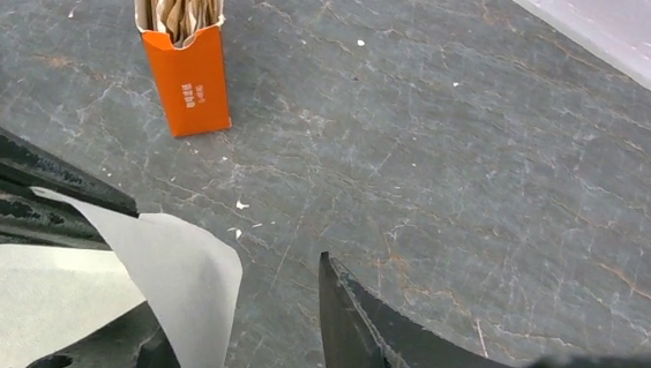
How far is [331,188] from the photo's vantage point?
1.417 feet

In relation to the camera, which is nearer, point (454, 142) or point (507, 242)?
point (507, 242)

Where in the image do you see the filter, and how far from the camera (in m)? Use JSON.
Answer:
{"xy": [180, 268], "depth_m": 0.118}

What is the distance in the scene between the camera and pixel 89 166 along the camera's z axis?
41.5 cm

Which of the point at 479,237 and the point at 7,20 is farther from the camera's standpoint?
the point at 7,20

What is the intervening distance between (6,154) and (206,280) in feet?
0.192

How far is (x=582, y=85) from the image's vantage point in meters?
0.504

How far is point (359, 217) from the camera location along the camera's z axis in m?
0.424

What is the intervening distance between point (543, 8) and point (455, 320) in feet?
1.096

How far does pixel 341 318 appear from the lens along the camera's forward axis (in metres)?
0.102

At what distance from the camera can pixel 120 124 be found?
1.427ft

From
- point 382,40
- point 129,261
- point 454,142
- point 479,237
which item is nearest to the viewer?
point 129,261

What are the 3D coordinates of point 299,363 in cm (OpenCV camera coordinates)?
(-2.0, 13.6, 37.0)

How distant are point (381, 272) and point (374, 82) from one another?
0.182 m

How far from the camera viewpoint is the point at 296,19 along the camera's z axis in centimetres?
50.2

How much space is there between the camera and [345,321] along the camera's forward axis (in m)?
0.096

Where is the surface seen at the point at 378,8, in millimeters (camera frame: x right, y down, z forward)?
(51, -175, 518)

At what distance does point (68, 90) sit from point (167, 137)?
0.108 m
